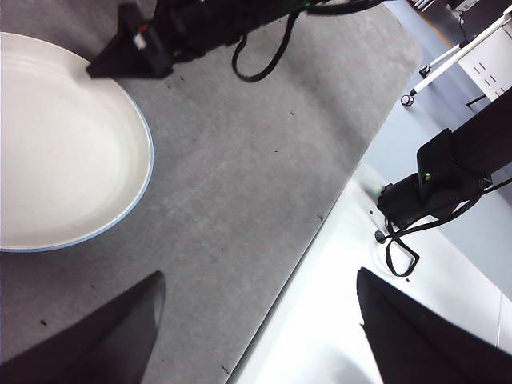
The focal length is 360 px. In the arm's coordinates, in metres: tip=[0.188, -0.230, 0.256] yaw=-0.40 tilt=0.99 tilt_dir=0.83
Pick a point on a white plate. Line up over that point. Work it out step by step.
White plate: at (64, 152)
Spot straight below the gripper: (137, 360)
Gap right in the picture ≈ -0.097 m
Gap up in the picture ≈ 0.165 m
Picture right, in the arm's axes = (cos(yaw), sin(yaw)) = (cos(-0.40), sin(-0.40)) = (0.921, -0.389)
Picture up, in the arm's axes = (-sin(yaw), cos(yaw)) = (0.389, 0.921)
Move = gap right * picture right + gap up * picture up = -0.097 * (0.921, -0.389) + 0.165 * (0.389, 0.921) = (-0.025, 0.190) m
New position = tip + move = (0.188, -0.230) + (-0.025, 0.190) = (0.163, -0.040) m
Distance to move = sqrt((-0.025)^2 + 0.190^2) = 0.192 m
Lined up already (within 0.02 m)? 0.192 >= 0.02, so no
